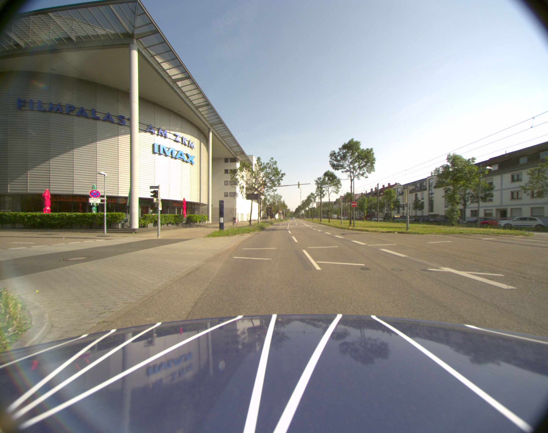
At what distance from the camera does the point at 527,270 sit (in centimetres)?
611

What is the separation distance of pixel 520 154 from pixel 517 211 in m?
12.5

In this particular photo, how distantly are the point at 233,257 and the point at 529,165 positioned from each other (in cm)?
5145

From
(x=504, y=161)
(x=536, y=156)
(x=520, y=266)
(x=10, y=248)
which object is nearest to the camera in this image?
(x=520, y=266)

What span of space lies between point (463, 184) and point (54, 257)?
105ft

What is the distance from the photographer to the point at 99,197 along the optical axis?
548 inches

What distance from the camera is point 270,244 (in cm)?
1148

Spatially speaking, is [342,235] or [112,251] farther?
[342,235]

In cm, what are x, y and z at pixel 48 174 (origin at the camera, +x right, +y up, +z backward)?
(-2376, 463, -2020)

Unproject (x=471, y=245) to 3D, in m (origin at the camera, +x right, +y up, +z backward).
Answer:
(11.52, -1.59, -11.31)

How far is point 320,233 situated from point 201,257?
17.0m

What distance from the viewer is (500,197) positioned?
35.8 meters

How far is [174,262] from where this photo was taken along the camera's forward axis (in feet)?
26.7

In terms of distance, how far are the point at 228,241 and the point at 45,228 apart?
17.7m

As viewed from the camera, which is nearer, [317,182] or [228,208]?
[317,182]

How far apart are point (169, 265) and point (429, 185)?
68.1 metres

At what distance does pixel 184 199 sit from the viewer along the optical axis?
27.4 meters

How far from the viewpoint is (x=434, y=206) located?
52243mm

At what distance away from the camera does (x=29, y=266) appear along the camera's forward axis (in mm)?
6075

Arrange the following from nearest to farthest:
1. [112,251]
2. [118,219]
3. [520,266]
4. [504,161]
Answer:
[520,266] → [112,251] → [118,219] → [504,161]

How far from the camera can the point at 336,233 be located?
21986 millimetres

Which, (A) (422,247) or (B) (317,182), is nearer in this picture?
(A) (422,247)

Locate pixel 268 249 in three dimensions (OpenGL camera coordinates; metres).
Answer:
(-0.31, -1.54, -9.60)
